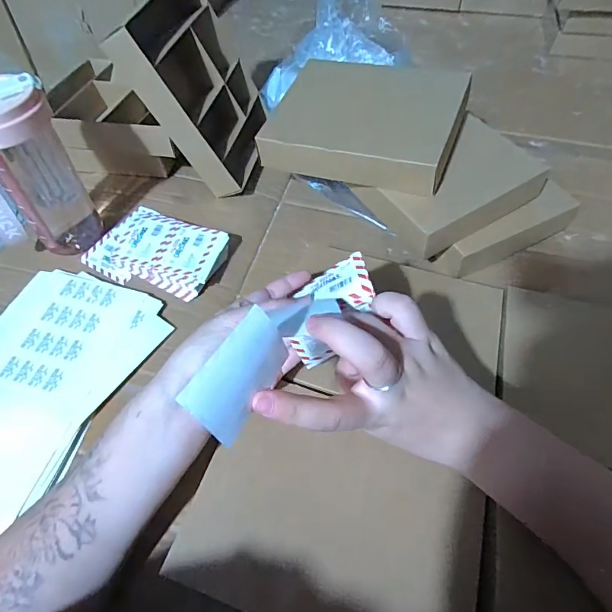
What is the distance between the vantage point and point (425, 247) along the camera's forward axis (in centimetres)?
45.1

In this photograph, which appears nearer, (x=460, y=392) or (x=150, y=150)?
(x=460, y=392)

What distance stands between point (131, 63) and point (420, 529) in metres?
0.499

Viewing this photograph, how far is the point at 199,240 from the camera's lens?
48.5 cm

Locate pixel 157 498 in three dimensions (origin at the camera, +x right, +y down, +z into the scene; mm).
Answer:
(-103, 134, 297)

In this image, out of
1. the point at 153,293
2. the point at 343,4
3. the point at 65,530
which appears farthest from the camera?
the point at 343,4

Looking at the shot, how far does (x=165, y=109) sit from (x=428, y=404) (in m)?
0.410

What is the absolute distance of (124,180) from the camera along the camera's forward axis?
569 mm

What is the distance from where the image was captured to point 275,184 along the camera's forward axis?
22.88 inches

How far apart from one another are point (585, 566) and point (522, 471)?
0.063m

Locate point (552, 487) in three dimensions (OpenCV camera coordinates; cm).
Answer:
(16.0, 11.8, 28.7)

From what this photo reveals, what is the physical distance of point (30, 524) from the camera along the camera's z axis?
11.16 inches

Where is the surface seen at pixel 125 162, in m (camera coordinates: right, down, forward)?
(-0.237, -0.188, 0.558)

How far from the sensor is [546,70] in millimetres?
768

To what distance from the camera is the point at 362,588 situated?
286 mm

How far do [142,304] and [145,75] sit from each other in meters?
0.237

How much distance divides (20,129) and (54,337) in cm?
19.6

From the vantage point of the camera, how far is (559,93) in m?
0.732

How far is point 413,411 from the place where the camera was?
275 mm

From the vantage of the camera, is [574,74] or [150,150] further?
[574,74]

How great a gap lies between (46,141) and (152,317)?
198 millimetres

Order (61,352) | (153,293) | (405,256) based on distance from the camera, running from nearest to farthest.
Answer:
(61,352)
(153,293)
(405,256)

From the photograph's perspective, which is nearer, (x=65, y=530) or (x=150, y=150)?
(x=65, y=530)
